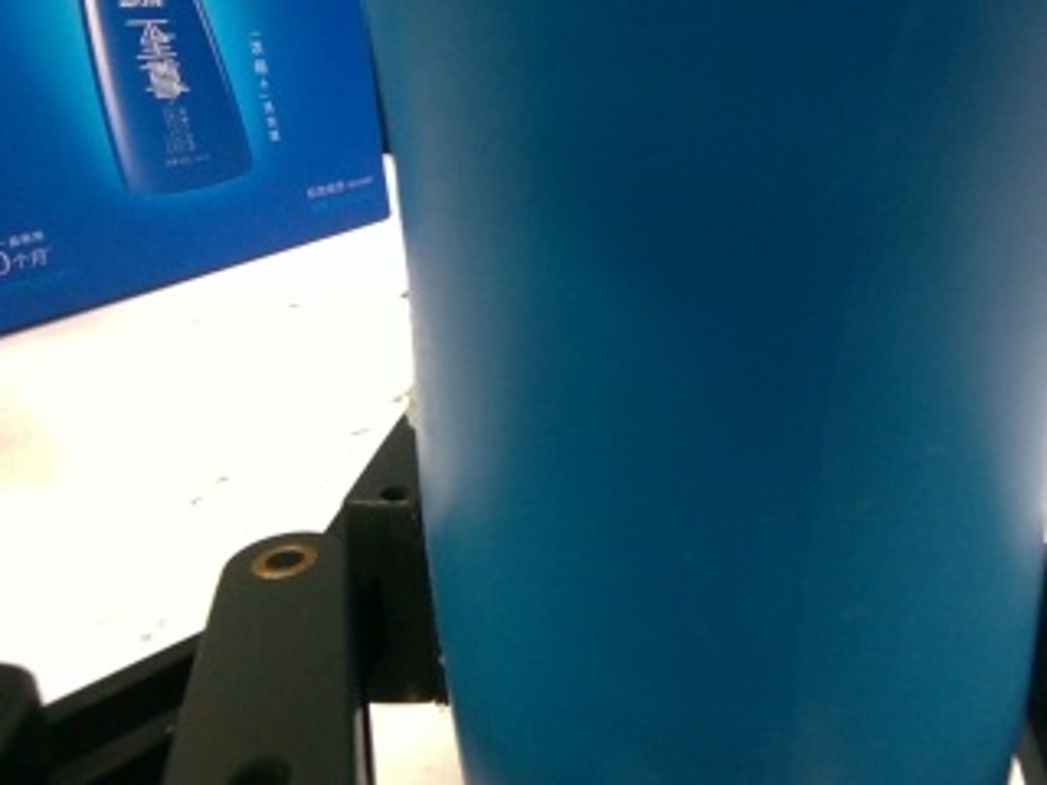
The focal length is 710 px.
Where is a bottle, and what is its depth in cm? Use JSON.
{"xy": [175, 122], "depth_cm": 34.9}
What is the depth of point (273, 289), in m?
0.362
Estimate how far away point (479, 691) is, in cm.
6.6
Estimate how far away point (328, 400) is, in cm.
25.7
